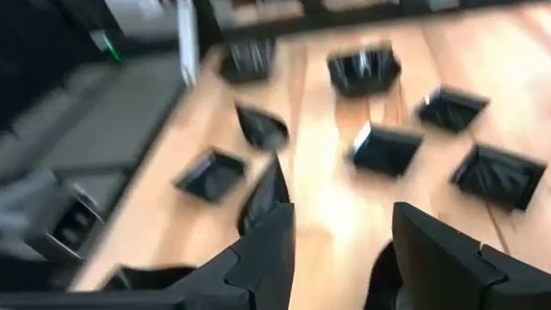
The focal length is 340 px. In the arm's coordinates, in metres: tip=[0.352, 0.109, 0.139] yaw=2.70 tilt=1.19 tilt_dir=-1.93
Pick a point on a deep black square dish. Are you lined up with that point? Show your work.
Deep black square dish: at (495, 175)
Going straight down, the gripper lands: below the picture
Offset right in the picture ≈ 0.115 m
Offset up in the picture ≈ 0.143 m
Picture right, in the arm's axes = (cos(yaw), sin(yaw)) = (cos(2.70), sin(2.70)) = (-0.904, 0.427)
Picture up, in the arm's axes = (-sin(yaw), cos(yaw)) = (-0.427, -0.904)
Move = offset right × picture right + offset up × picture up = 0.115 × (-0.904, 0.427) + 0.143 × (-0.427, -0.904) = (-0.165, -0.080) m
New position = tip + move = (0.352, 0.109) + (-0.165, -0.080) = (0.187, 0.029) m
Length of the move = √((-0.165)² + (-0.080)²) = 0.183 m
Lined up (within 0.02 m)? 0.183 ≥ 0.02, so no
